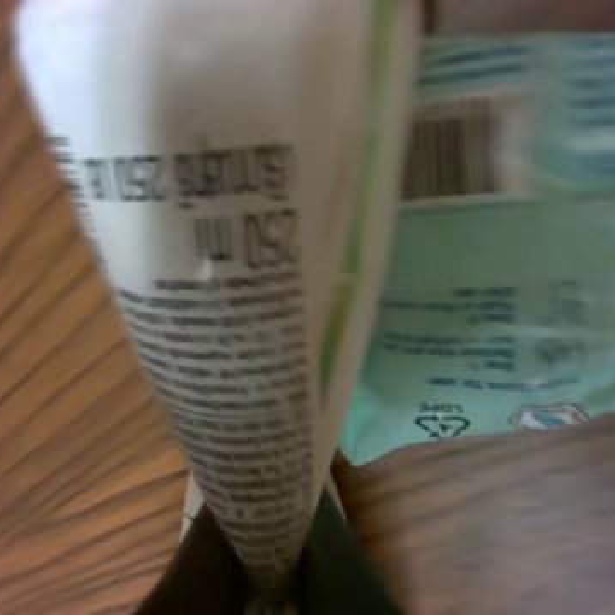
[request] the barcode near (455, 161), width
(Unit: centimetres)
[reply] My estimate is 1.6 centimetres.
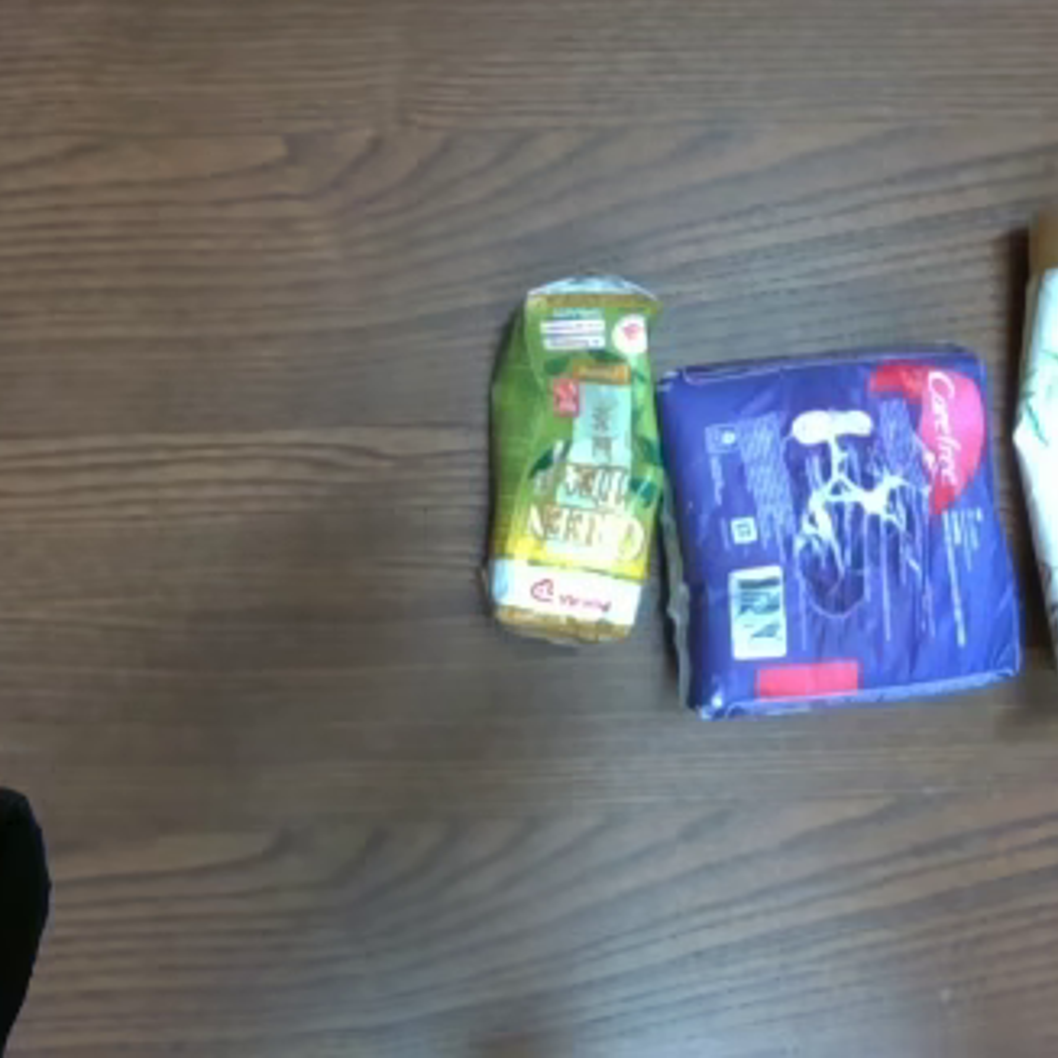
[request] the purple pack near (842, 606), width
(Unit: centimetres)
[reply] My estimate is 12.0 centimetres.
